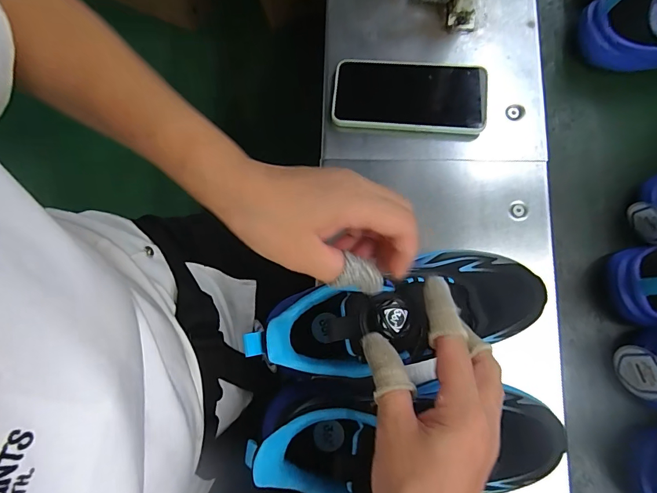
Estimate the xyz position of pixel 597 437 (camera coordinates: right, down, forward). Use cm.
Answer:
(25.7, 18.2, 37.7)

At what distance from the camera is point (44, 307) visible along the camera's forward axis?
6.14 inches

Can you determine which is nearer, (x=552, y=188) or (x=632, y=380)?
(x=632, y=380)

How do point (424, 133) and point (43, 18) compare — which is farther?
point (424, 133)

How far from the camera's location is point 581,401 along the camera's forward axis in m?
0.385

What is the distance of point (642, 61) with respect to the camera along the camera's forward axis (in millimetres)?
429

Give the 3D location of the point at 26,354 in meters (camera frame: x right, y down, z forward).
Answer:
(-0.117, 0.042, 0.152)

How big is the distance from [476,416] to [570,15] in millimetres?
497

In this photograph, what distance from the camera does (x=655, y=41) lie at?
40.2 centimetres

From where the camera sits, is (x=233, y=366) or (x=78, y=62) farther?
(x=233, y=366)

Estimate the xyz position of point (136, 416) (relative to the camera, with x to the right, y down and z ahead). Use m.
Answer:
(-0.094, 0.083, 0.193)

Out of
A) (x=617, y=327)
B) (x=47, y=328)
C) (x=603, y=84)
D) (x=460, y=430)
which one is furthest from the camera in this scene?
(x=603, y=84)

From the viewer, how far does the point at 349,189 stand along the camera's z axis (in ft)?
0.727

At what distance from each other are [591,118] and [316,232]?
0.406 metres

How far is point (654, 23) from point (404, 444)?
0.463 metres

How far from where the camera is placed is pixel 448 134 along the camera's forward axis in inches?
16.47

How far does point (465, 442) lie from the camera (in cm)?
20.3

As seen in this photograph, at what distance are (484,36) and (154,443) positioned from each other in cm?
50.0

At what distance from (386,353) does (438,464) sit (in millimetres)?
69

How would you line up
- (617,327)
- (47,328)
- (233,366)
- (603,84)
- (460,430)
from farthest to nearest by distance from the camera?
(603,84) → (617,327) → (233,366) → (460,430) → (47,328)

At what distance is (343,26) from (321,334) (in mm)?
352

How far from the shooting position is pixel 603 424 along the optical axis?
1.241 feet

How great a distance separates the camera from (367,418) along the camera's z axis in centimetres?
27.5
